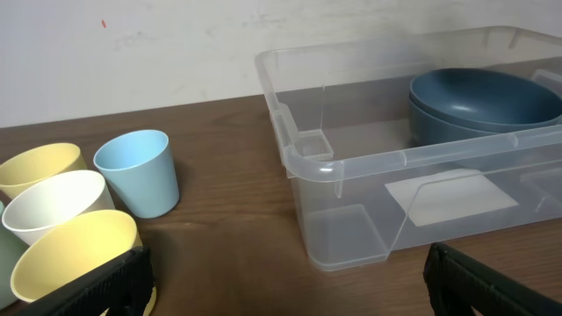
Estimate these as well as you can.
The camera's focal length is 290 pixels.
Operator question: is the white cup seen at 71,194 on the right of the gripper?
nope
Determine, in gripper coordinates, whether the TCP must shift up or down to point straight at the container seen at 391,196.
down
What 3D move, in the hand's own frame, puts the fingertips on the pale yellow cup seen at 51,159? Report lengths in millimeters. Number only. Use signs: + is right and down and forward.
-263, 70, 216
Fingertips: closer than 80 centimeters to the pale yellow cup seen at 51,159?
yep
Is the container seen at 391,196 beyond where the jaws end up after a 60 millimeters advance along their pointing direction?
yep
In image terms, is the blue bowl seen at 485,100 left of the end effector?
nope
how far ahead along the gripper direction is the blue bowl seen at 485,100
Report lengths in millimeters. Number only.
335
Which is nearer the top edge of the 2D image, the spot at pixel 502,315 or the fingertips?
the fingertips
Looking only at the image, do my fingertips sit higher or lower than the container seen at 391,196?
lower
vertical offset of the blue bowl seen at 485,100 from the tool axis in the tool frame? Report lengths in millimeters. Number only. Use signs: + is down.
32
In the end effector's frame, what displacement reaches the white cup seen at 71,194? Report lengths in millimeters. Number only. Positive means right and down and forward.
-212, 85, 167
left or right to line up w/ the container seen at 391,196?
right
